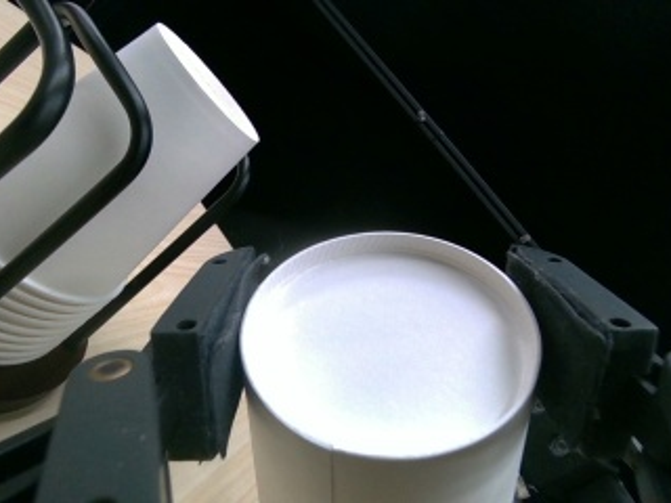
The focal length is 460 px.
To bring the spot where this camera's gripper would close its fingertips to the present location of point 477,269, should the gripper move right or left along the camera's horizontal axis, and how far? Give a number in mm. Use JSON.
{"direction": "right", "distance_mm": 18}

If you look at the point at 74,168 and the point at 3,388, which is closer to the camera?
the point at 74,168

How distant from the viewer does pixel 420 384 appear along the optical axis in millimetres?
77

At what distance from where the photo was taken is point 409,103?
1058 millimetres

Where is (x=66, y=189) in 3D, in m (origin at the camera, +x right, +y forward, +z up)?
(-0.088, 0.148, 0.020)

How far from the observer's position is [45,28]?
0.353ft

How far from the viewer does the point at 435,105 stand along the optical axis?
1.053 m

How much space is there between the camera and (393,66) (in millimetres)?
1077

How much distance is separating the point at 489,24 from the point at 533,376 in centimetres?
111.7

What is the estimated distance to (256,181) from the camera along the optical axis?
1164 millimetres

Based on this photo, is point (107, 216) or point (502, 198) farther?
point (502, 198)

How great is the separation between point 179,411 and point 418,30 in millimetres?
1147

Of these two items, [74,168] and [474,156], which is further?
[474,156]

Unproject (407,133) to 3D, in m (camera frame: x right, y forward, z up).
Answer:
(0.171, 1.073, 0.280)

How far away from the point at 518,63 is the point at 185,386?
110.7 centimetres

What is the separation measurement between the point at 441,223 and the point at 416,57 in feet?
1.292

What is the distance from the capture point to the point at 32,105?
9.8 cm

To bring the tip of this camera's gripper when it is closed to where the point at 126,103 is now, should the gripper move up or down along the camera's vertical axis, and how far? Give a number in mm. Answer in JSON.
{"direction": "up", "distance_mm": 49}

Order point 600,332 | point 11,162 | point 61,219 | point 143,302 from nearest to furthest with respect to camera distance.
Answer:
point 600,332
point 11,162
point 61,219
point 143,302

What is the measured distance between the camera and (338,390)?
2.99 inches

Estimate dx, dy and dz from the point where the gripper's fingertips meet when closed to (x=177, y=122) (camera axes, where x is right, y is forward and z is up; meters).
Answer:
(-0.062, 0.035, 0.049)

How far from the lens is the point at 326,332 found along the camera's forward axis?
85 millimetres

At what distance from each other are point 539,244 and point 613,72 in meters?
0.382

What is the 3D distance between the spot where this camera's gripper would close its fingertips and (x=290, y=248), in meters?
1.038

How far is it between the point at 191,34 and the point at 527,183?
945 mm

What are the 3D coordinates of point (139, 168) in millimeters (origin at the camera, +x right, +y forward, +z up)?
(-58, 135, 25)

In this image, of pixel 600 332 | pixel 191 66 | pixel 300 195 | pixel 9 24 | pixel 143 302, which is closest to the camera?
pixel 600 332
